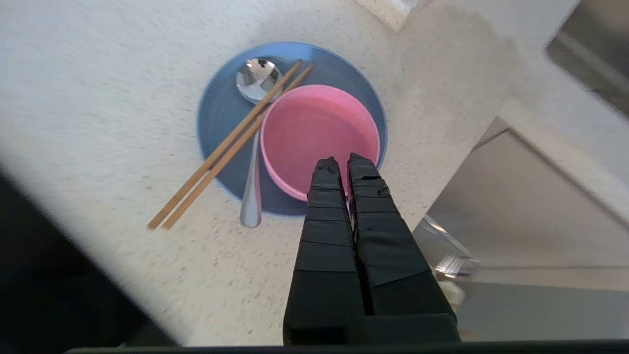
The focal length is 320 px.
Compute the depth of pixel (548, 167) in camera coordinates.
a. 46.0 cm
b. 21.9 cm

a. 46.0 cm

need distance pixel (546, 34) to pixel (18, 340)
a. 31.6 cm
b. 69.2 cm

b. 69.2 cm

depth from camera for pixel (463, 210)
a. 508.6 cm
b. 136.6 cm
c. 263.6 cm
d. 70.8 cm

d. 70.8 cm

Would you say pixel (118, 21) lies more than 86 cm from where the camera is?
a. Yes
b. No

b. No

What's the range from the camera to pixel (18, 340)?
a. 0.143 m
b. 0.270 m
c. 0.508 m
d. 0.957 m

b. 0.270 m

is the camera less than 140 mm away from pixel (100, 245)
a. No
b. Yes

a. No

